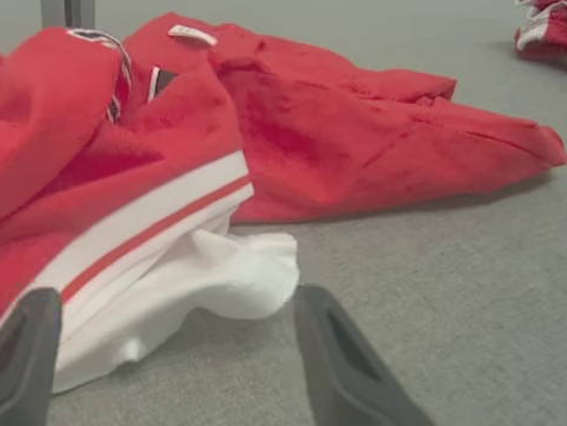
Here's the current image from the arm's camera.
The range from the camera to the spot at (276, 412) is 18.3 centimetres.
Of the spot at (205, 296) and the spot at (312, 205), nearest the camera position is the spot at (205, 296).
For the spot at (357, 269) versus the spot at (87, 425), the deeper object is the spot at (357, 269).
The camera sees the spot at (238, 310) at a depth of 18.7 centimetres.
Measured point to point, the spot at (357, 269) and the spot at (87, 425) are 11.9 centimetres apart.
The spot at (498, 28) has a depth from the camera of 57.4 centimetres.
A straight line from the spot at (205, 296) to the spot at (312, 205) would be 8.5 centimetres long.
